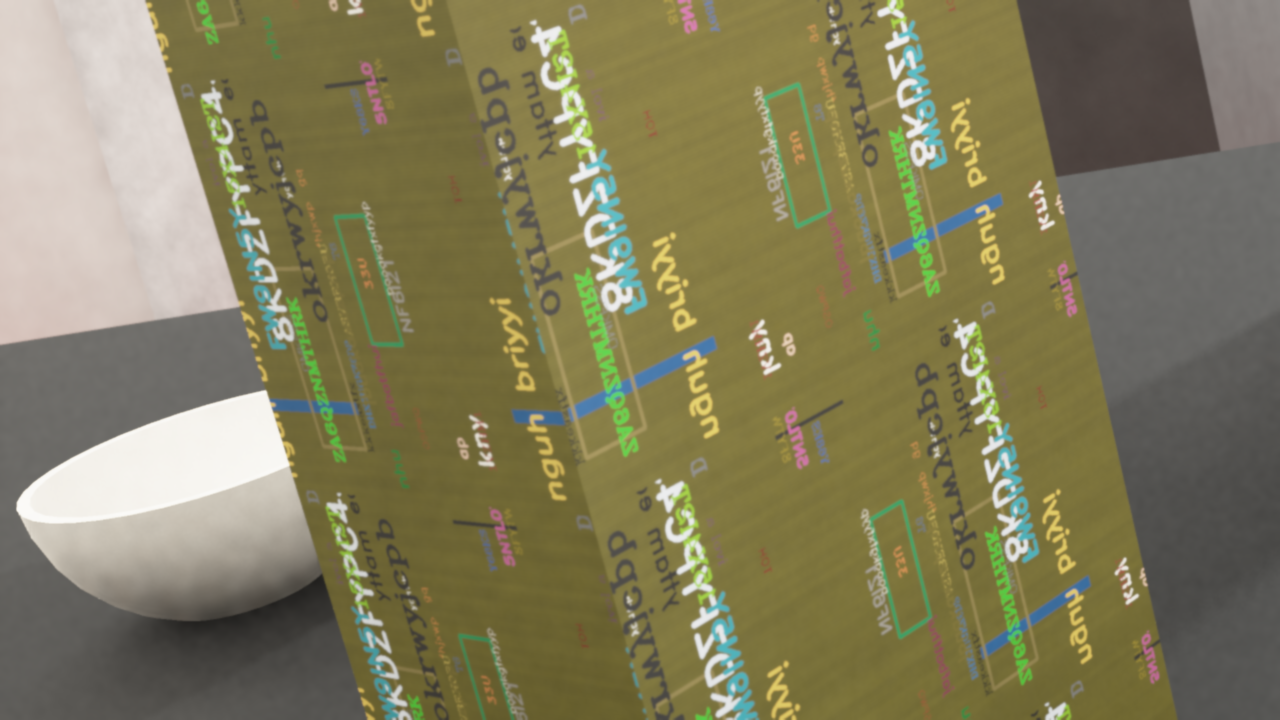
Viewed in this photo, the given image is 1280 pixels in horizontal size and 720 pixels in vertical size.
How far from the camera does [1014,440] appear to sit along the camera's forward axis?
13.82 inches

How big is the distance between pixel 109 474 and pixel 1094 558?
0.330 meters

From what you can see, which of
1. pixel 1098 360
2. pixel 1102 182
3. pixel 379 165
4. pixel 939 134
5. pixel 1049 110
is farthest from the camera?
pixel 1049 110

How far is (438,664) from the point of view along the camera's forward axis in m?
0.337

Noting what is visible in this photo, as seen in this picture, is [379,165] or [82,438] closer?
[379,165]

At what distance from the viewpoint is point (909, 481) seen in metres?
0.337

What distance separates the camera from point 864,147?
33.0cm

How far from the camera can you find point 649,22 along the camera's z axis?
0.305 metres

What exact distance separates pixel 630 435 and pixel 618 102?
0.040 metres

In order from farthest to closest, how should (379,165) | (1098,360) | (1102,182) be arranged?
(1102,182)
(1098,360)
(379,165)

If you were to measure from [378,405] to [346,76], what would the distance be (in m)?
0.045

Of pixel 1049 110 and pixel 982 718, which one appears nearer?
pixel 982 718

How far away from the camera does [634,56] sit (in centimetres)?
30.3

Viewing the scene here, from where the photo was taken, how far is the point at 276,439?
0.637 meters

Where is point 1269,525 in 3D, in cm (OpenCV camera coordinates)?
(11.9, 3.1, 47.2)

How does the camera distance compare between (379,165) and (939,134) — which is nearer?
(379,165)

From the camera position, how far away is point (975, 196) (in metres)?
0.345

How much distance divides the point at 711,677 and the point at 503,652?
29 mm

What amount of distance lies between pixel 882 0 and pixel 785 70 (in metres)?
0.021

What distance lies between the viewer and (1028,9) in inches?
63.20

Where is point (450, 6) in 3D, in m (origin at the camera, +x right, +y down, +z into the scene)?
(-0.022, -0.040, 0.285)

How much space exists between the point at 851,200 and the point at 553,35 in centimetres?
5.4

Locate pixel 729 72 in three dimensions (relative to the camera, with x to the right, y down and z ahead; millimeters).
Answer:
(11, -36, 314)
